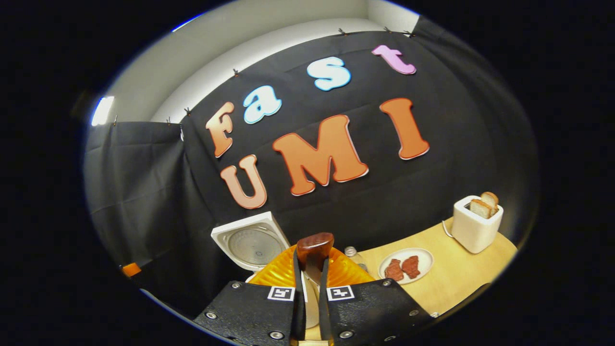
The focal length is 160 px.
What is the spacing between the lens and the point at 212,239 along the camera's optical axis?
827 mm

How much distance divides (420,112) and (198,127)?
4.532ft

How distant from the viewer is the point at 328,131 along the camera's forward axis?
0.645 meters

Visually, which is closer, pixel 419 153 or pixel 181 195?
pixel 419 153

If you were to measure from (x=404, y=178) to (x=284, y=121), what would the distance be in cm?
62.9

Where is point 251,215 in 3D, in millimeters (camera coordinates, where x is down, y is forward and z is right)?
(258, 841, -346)

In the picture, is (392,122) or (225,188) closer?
(392,122)

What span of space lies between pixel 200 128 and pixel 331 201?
1050 millimetres

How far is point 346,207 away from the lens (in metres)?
0.678

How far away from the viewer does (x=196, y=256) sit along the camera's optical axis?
636mm

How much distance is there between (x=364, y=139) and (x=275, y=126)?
16.72 inches

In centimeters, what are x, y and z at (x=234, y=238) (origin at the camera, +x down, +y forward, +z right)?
(22.2, 41.4, -23.9)

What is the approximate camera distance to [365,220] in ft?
2.175

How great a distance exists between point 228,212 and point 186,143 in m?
0.717

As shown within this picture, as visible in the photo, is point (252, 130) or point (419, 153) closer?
point (419, 153)

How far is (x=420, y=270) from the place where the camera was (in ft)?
1.039

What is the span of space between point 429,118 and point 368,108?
31.4 centimetres

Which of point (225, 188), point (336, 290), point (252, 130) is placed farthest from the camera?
point (225, 188)

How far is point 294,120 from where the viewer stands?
2.235ft

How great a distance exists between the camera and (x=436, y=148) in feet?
1.729

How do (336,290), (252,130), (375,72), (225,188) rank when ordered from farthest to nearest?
(225,188)
(252,130)
(375,72)
(336,290)

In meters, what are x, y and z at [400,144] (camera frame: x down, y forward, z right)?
(-0.157, 0.578, 0.394)

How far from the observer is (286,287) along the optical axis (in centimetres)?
6.7
